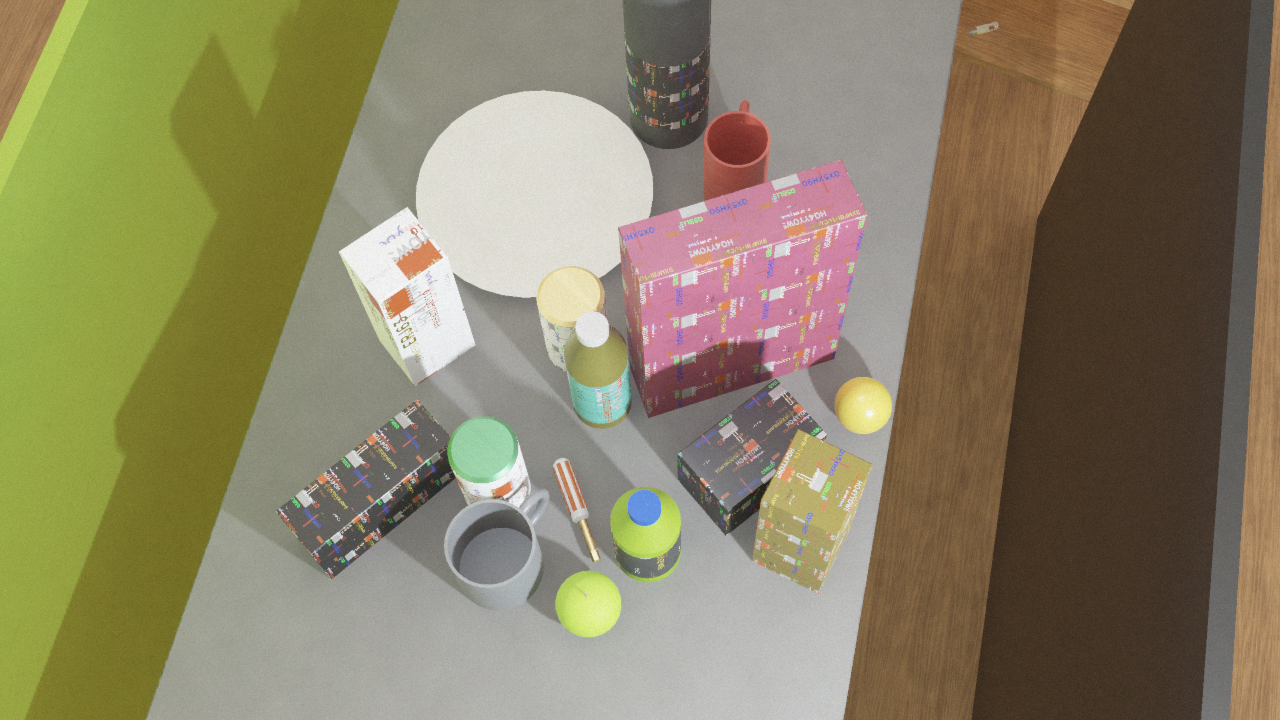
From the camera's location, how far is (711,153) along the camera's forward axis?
58.68 inches

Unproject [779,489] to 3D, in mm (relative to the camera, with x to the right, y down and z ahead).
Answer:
(119, 111, 1254)

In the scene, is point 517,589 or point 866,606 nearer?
point 517,589

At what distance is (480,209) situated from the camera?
1.588m

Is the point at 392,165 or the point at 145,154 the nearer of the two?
the point at 145,154

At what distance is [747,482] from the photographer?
137.6cm

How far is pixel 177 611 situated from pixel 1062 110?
5.465 feet

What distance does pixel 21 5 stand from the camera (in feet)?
8.807

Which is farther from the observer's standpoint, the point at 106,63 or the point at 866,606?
the point at 866,606

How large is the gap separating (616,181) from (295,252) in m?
0.561

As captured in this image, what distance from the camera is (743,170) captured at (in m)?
1.489

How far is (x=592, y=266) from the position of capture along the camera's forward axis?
1.546 metres

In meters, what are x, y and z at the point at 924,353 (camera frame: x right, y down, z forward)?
(0.457, -0.010, 2.353)

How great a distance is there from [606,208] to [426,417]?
329 millimetres

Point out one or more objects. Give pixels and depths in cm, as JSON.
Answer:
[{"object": "box", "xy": [808, 510], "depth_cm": 124.6}]

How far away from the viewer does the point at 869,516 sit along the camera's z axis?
1.440 metres

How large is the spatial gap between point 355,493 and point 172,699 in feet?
0.866

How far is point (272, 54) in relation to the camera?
1746 mm
